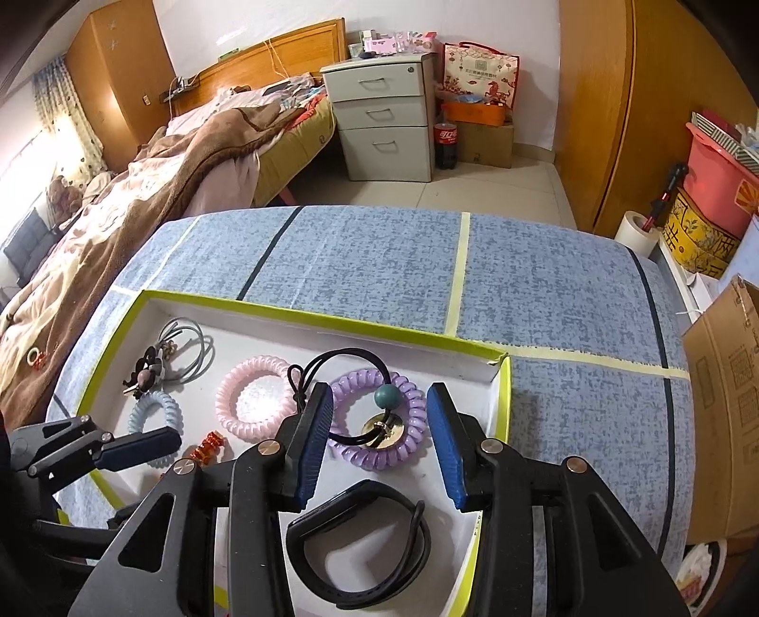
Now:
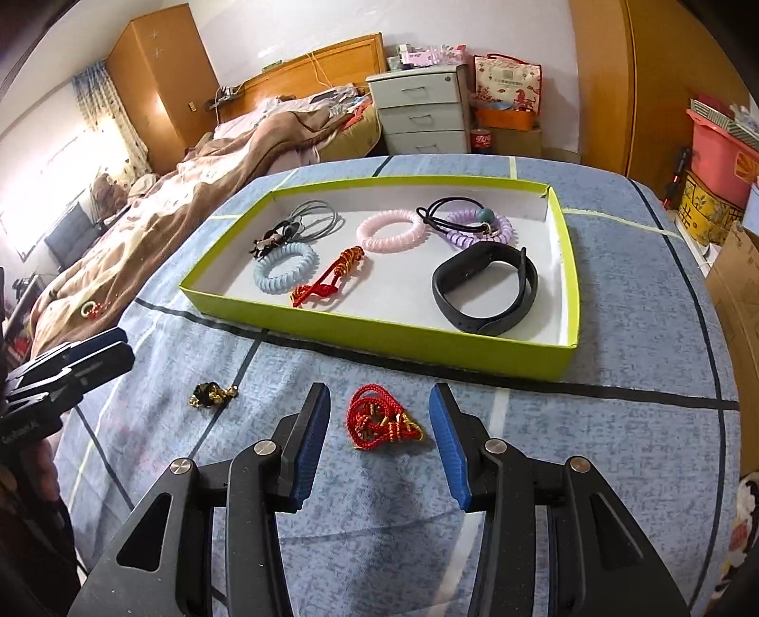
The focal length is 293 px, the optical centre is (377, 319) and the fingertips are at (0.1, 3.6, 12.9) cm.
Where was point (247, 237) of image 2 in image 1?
[130, 348]
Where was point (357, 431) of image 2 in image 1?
out of view
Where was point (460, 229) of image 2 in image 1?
[340, 440]
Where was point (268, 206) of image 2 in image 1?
[146, 306]
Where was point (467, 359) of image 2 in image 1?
out of view
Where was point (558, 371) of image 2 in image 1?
out of view
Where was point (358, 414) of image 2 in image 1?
out of view
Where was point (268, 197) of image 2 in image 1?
[143, 296]
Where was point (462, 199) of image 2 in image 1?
[358, 353]
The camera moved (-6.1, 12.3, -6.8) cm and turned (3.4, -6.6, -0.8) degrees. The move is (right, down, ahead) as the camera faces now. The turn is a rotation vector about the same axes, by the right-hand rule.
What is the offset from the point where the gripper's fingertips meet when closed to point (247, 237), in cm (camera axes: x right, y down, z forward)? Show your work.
Same point in image 1: (130, 348)
Lens distortion: too large to triangulate
Estimated depth ≈ 26.5 cm
Right of the camera ≈ -13.1 cm
Down from the camera ≈ -8.2 cm
From the fingertips = (right, down, depth) − fingertips = (-13.1, -8.2, 26.5) − (0.1, 3.6, 12.9) = (-13.2, -11.8, 13.6) cm
Between the fingers? no
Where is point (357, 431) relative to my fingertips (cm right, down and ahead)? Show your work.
Same point in image 1: out of view, so can't triangulate
Estimated depth ≈ 12.8 cm
Right of the camera ≈ -0.9 cm
Down from the camera ≈ 5.2 cm
From the fingertips = (right, down, depth) − fingertips = (-0.9, 5.2, 12.8) − (0.1, 3.6, 12.9) = (-1.0, 1.6, -0.1) cm
Between the fingers? maybe
